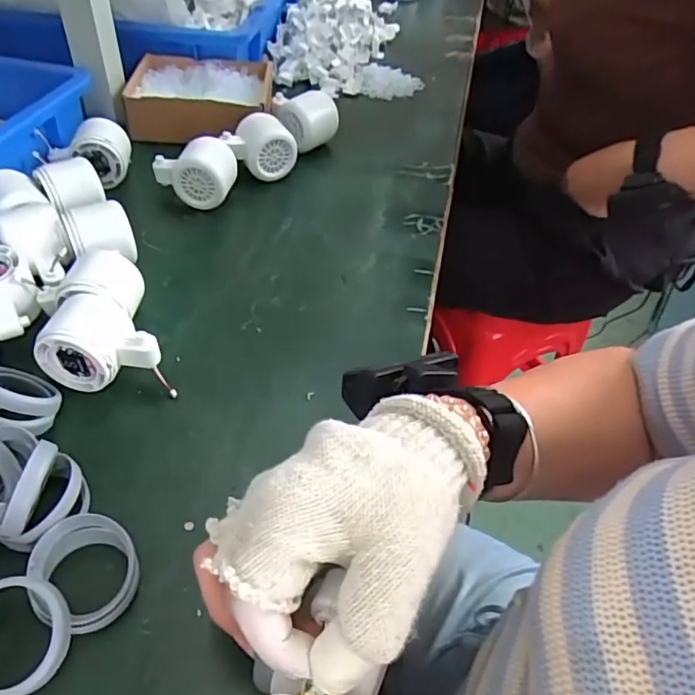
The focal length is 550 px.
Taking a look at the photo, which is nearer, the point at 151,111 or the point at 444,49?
the point at 151,111

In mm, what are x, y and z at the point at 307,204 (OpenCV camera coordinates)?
(-45, -155, 609)

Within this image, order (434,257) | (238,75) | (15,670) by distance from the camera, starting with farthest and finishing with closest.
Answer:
(238,75) → (434,257) → (15,670)

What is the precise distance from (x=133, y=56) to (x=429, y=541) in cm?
78.7

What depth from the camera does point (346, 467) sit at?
0.738ft

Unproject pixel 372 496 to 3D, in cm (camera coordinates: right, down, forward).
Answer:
(0.9, 6.0, 21.7)

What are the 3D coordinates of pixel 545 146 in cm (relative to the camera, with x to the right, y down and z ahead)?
(29.5, -30.1, 88.9)

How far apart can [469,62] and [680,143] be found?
1.476 feet

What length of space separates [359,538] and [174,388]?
0.245 m

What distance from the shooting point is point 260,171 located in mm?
629

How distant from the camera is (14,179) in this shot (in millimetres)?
508

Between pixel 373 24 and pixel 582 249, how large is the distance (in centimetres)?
56.4

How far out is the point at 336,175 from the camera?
2.150 ft

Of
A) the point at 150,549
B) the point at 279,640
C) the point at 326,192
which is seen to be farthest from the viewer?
the point at 326,192

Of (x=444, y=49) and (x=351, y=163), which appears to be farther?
(x=444, y=49)

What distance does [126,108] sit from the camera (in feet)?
2.183

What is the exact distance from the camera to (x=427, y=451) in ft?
0.776

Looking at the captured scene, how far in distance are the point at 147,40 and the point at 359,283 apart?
1.671 ft

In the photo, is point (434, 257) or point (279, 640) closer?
point (279, 640)

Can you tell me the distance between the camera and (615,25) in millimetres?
779

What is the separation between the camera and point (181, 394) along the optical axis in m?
0.409

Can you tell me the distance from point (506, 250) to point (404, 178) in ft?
1.050

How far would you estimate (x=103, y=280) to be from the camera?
412 mm
